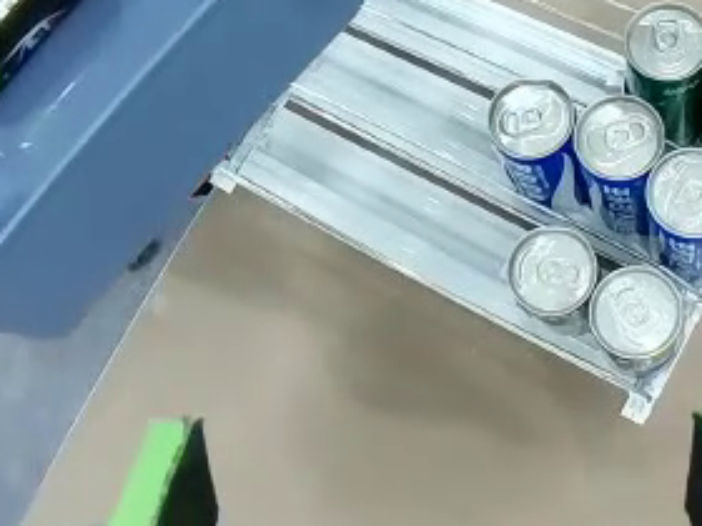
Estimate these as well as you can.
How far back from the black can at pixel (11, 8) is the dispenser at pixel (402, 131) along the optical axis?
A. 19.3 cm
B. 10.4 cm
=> A. 19.3 cm
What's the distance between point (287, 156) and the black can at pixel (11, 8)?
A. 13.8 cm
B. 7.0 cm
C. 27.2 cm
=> C. 27.2 cm
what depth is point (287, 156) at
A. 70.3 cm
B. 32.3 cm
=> A. 70.3 cm
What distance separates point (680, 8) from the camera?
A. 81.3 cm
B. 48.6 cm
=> B. 48.6 cm
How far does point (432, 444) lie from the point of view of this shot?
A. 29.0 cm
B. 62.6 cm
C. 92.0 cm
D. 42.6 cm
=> B. 62.6 cm
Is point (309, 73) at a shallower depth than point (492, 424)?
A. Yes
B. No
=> B. No
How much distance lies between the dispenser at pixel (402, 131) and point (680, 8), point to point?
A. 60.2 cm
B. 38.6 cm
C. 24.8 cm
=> C. 24.8 cm
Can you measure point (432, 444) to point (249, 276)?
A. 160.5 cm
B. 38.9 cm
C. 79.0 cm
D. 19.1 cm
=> D. 19.1 cm
